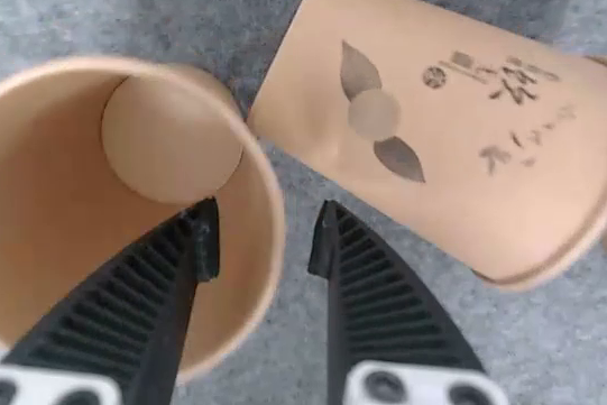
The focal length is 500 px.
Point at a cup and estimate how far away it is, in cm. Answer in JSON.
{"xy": [466, 129], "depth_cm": 12.2}
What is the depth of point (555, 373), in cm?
21.6
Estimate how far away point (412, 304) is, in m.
0.094
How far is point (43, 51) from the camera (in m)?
0.183
